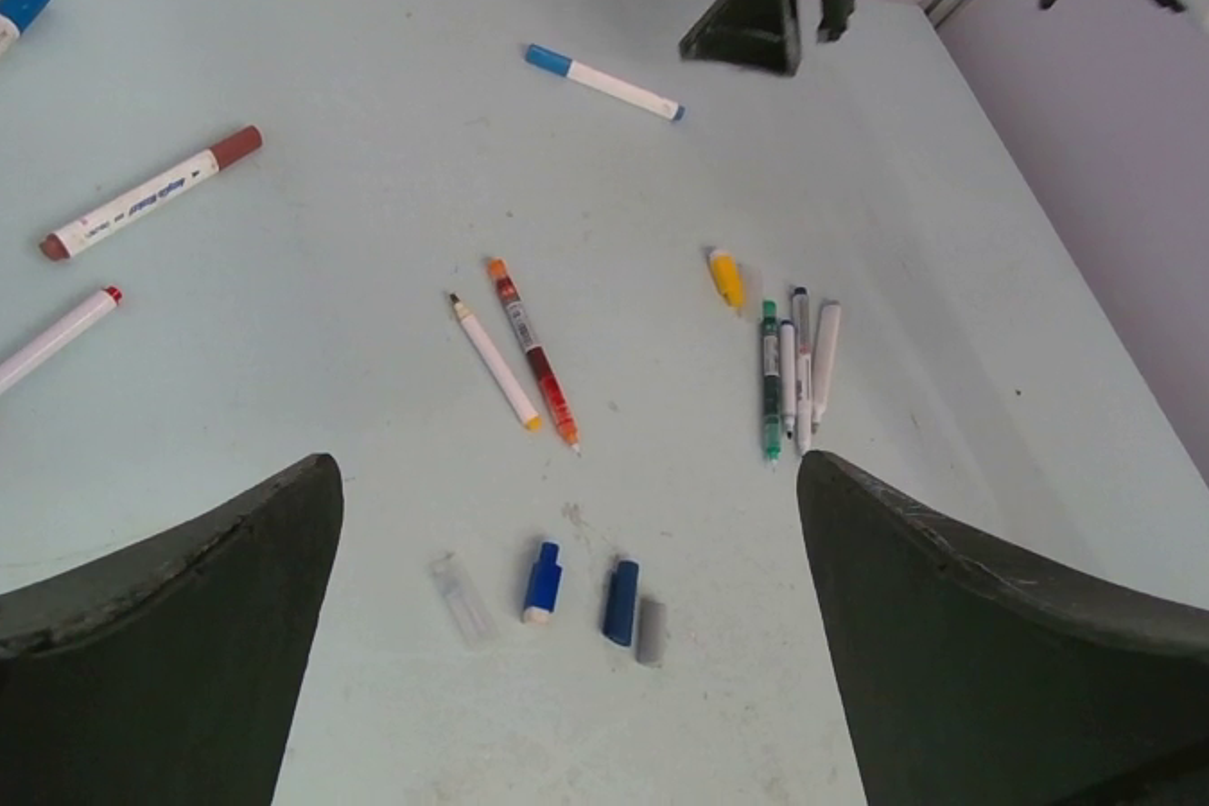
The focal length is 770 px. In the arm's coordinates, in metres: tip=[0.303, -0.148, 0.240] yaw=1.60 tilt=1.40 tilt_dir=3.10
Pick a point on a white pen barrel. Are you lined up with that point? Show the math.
White pen barrel: at (99, 304)
Spot straight below the gripper: (367, 652)
Offset right in the picture ≈ -0.138 m
Offset up in the picture ≈ 0.137 m
Picture right, in the arm's axes = (cos(yaw), sin(yaw)) = (cos(1.60), sin(1.60)) = (-0.029, 1.000)
Picture up, in the arm's axes = (-sin(yaw), cos(yaw)) = (-1.000, -0.029)
Move = offset right * picture right + offset up * picture up = -0.138 * (-0.029, 1.000) + 0.137 * (-1.000, -0.029) = (-0.133, -0.142) m
New position = tip + move = (0.303, -0.148) + (-0.133, -0.142) = (0.170, -0.290) m
Length of the move = sqrt((-0.133)^2 + (-0.142)^2) = 0.195 m
Lined up (within 0.02 m)? 0.195 >= 0.02, so no
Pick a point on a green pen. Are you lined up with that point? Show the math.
Green pen: at (770, 307)
Spot straight below the gripper: (367, 652)
Offset right in the picture ≈ 0.238 m
Offset up in the picture ≈ 0.236 m
Picture right, in the arm's axes = (cos(yaw), sin(yaw)) = (cos(1.60), sin(1.60)) = (-0.029, 1.000)
Picture up, in the arm's axes = (-sin(yaw), cos(yaw)) = (-1.000, -0.029)
Move = offset right * picture right + offset up * picture up = 0.238 * (-0.029, 1.000) + 0.236 * (-1.000, -0.029) = (-0.243, 0.231) m
New position = tip + move = (0.303, -0.148) + (-0.243, 0.231) = (0.060, 0.083) m
Length of the move = sqrt((-0.243)^2 + 0.231^2) = 0.335 m
Lined up (within 0.02 m)? 0.335 >= 0.02, so no
